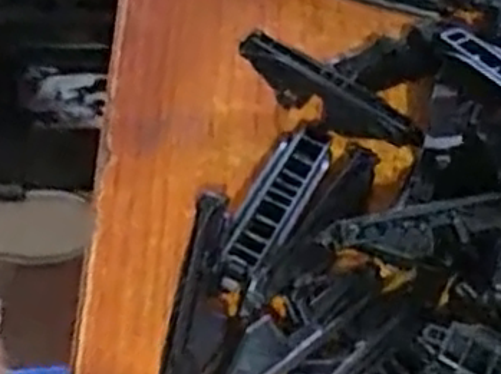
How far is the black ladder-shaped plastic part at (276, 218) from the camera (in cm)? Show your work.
Edge pixels: (315, 128), (225, 287)
Physical size ≈ 6.8 cm
Apparent size = √((315 − 225)² + (287 − 128)²) = 183 px
Focal length ≈ 900 px
Depth = focal length × physical size / apparent size = 900 × 6.8 / 183 = 33.4 cm
